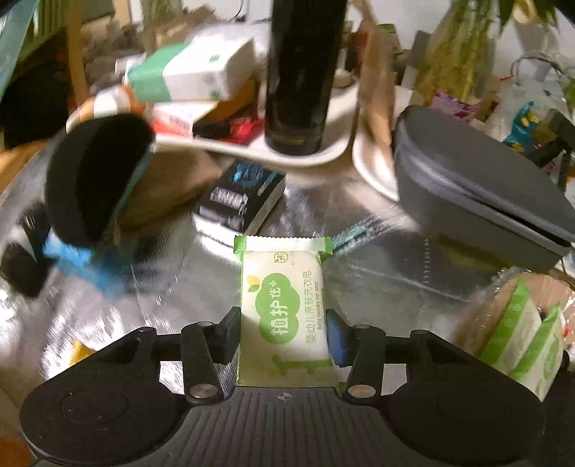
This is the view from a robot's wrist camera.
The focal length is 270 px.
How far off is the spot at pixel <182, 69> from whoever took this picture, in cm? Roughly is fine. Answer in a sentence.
The distance from the camera to the spot at pixel <182, 69> is 22 centimetres.

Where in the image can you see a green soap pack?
<284, 309>

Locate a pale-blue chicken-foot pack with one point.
No pale-blue chicken-foot pack in view, so I can't say.

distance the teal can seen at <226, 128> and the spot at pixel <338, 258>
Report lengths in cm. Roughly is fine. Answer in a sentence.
I don't see a teal can.

